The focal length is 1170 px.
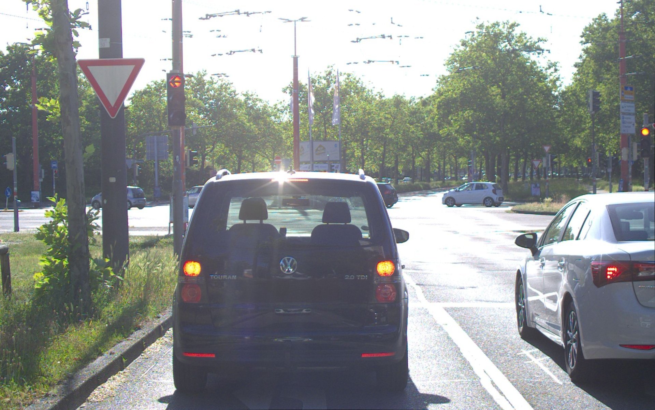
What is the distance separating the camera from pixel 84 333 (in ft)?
34.2

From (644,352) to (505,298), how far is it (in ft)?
25.8

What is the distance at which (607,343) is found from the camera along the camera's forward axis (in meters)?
8.41

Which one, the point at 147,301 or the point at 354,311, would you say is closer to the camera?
the point at 354,311

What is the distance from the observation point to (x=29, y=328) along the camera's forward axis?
1052 centimetres

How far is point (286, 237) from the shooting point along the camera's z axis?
385 inches

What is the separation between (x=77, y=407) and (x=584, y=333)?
374 cm

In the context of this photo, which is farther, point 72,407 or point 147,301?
point 147,301

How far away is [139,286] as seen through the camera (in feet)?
45.4

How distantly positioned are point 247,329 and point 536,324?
13.8 feet

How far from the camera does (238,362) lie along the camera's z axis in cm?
797

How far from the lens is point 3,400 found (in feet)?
24.8

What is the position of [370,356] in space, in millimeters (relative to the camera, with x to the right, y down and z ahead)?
(309, 1052, 7987)

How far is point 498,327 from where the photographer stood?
41.9 feet

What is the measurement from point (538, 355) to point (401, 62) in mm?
26242

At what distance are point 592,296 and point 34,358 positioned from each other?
167 inches

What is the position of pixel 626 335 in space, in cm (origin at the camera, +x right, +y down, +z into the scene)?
(212, 94, 823)

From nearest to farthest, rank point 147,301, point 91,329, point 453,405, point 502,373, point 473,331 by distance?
point 453,405, point 502,373, point 91,329, point 473,331, point 147,301

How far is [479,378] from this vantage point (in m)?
9.35

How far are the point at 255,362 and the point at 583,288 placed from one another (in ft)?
8.74

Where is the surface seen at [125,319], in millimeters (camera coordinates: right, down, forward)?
(-2050, 1214, 12007)

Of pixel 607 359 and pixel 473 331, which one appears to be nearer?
pixel 607 359

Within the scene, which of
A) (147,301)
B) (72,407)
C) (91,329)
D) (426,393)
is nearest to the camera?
(72,407)
